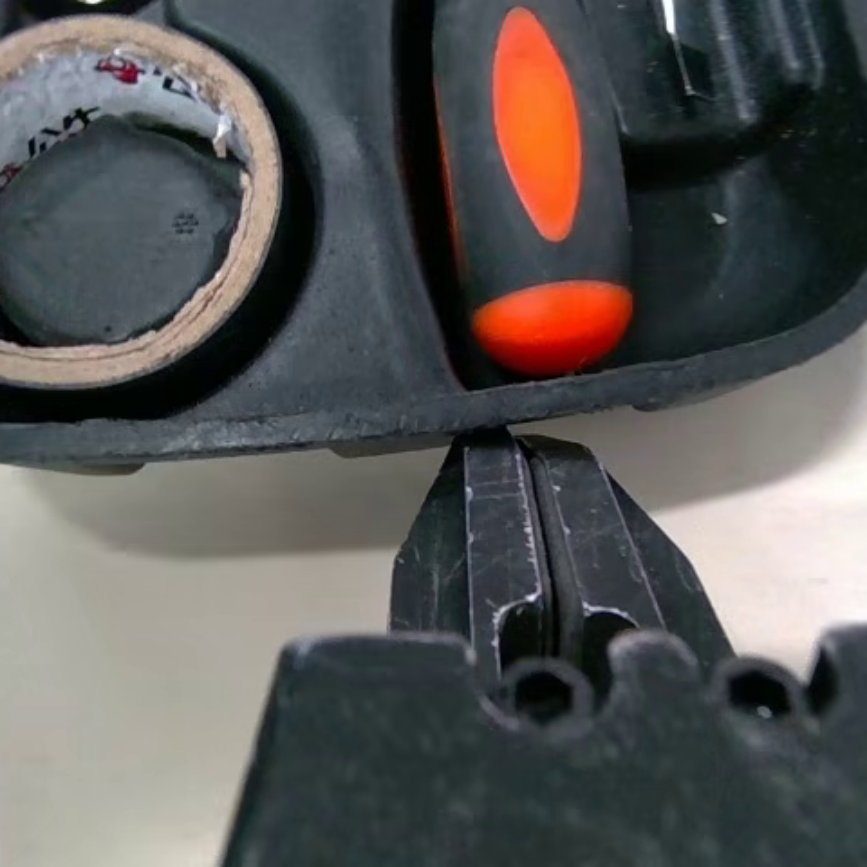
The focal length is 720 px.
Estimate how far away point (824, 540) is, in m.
0.113
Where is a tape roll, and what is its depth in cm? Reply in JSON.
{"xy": [74, 199], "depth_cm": 10.8}
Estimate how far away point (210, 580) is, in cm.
10.8
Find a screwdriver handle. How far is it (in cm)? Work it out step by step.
Pixel: (537, 199)
Opposite edges: (448, 194), (622, 172)
Apparent size = √((622 − 448)² + (194 − 172)²) = 175 px
Actual size ≈ 2.5 cm
Distance = focal length × actual size ÷ apparent size = 720 × 2.5 ÷ 175 = 10.3 cm
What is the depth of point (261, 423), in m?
0.082
